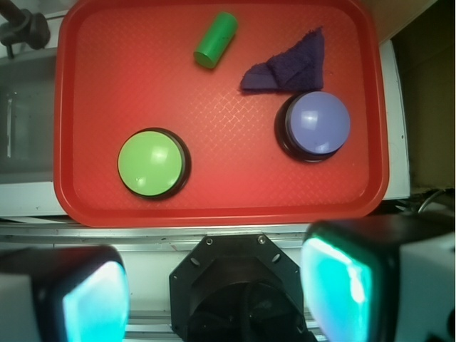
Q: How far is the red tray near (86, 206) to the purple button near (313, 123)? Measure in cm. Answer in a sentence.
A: The segment joining the red tray near (86, 206) and the purple button near (313, 123) has a length of 28.0 centimetres.
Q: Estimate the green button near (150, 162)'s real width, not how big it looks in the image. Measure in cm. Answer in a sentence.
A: The green button near (150, 162) is roughly 7.1 centimetres across.
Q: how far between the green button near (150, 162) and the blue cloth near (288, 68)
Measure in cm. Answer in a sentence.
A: The actual distance between the green button near (150, 162) and the blue cloth near (288, 68) is close to 19.0 centimetres.
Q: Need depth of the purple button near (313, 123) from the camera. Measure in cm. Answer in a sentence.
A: From where the picture was taken, the purple button near (313, 123) is about 25.5 centimetres away.
